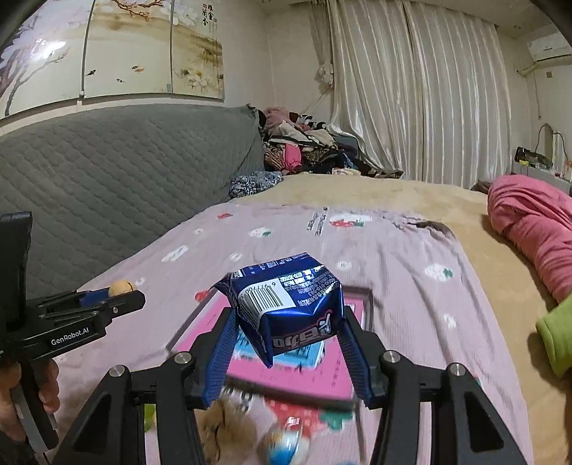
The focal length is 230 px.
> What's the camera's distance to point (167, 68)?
The depth is 101.9 cm.
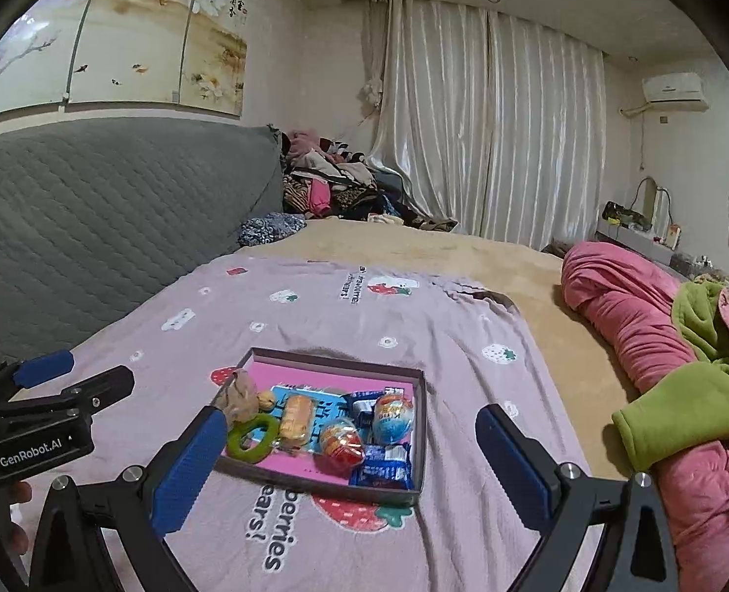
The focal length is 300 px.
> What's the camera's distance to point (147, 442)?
The depth is 31.1 cm.
